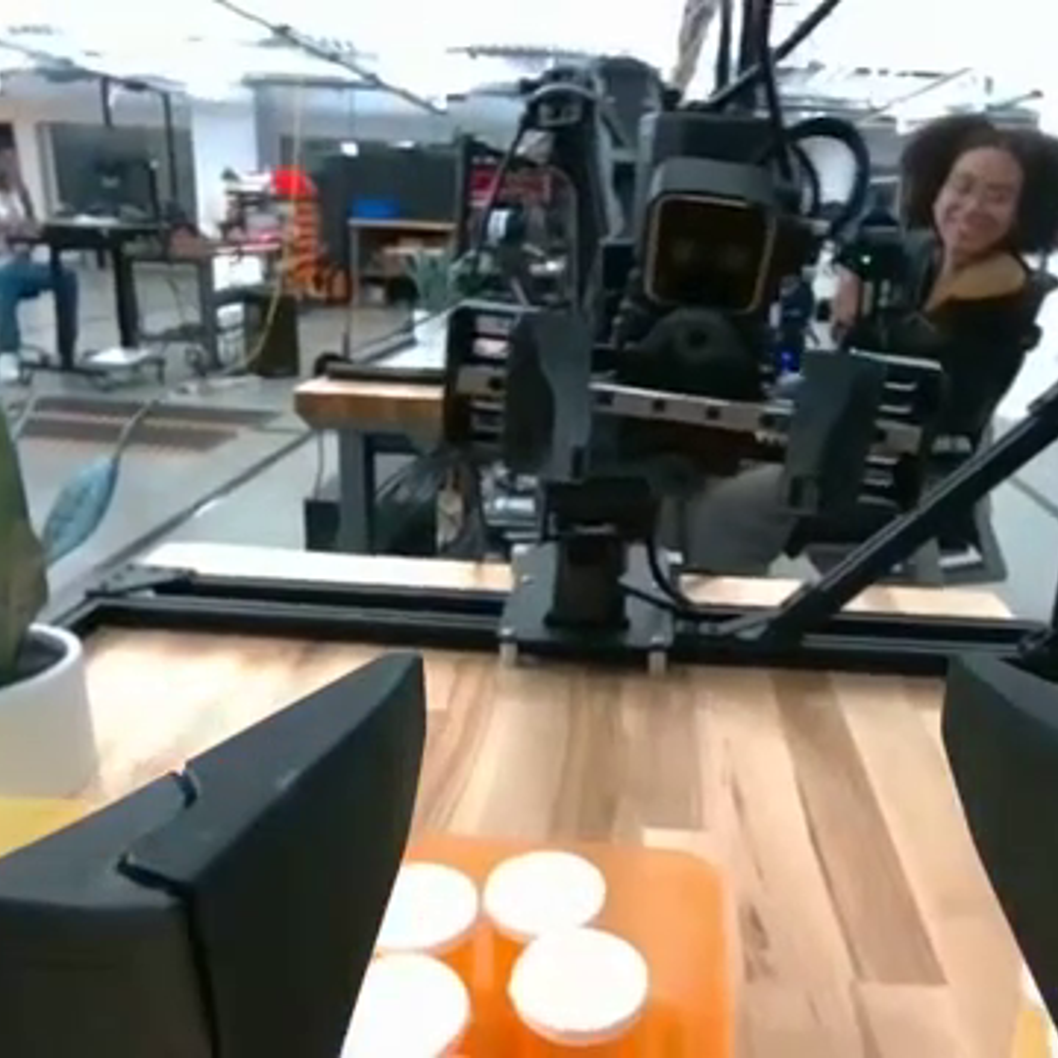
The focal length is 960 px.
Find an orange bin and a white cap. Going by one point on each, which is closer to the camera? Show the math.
Orange bin: pixel (665, 900), depth ≈ 39.4 cm
White cap: pixel (583, 974), depth ≈ 32.4 cm
Compare the depths: 32.4 < 39.4
Answer: white cap
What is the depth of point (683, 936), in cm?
39.2
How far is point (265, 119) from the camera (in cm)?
469.9
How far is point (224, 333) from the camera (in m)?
5.007
